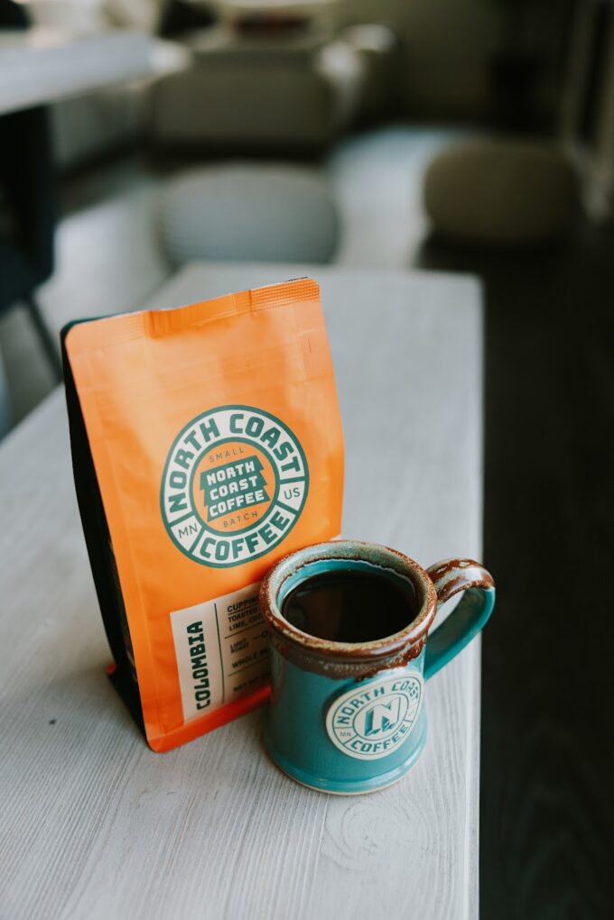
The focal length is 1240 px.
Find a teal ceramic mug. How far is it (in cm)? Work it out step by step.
Position in the image: (368, 678)
Opposite edges: (302, 783), (416, 562)
Size in the image = √((416 − 302)² + (783 − 562)²) = 249 px
Real size ≈ 11.9 cm
Distance = focal length × real size / size in the image = 1240 × 11.9 / 249 = 59.3 cm
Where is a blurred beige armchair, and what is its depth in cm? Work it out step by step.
Position in the image: (261, 90)
Opposite edges: (153, 105), (364, 78)
Size in the image = √((364 − 153)² + (105 − 78)²) = 213 px
Real size ≈ 76.5 cm
Distance = focal length × real size / size in the image = 1240 × 76.5 / 213 = 445.4 cm
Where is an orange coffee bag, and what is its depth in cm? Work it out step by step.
Position in the image: (200, 490)
Opposite edges: (171, 747), (222, 298)
Size in the image = √((222 − 171)² + (747 − 298)²) = 452 px
Real size ≈ 22.0 cm
Distance = focal length × real size / size in the image = 1240 × 22.0 / 452 = 60.4 cm
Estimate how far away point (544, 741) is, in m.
1.264
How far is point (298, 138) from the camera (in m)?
4.468
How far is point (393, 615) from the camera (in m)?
0.611
